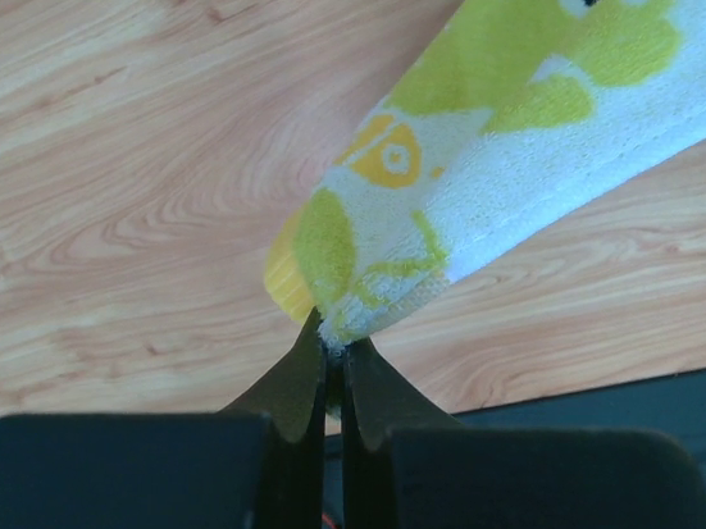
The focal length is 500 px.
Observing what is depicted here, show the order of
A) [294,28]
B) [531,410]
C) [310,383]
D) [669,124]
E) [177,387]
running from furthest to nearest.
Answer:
[177,387], [531,410], [294,28], [669,124], [310,383]

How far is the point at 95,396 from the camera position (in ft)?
1.134

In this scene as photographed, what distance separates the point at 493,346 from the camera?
0.291 metres

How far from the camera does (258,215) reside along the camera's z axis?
28.1 cm

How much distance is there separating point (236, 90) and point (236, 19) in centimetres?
3.4

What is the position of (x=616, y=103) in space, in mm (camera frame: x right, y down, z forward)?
(67, -41, 127)

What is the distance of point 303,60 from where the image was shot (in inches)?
9.76

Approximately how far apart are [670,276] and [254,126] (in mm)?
233

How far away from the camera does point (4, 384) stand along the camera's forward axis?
1.158ft

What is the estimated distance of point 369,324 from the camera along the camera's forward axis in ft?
0.408

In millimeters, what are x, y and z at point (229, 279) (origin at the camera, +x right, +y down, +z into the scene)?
(-74, 9, 298)

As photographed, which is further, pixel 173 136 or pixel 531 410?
pixel 531 410

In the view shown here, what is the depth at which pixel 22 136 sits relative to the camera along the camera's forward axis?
282 mm

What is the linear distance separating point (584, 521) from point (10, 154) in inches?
13.63

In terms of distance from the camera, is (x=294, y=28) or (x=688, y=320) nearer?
(x=294, y=28)

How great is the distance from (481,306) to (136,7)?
243mm

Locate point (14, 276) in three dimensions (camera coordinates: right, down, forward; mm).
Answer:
(-221, 8, 318)

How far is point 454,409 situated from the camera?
12.23 inches

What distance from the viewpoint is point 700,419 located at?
0.943ft

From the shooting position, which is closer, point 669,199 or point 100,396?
point 669,199

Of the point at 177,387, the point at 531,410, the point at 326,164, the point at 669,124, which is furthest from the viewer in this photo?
the point at 177,387

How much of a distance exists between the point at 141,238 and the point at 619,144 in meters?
0.258

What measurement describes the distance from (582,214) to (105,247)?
0.898ft
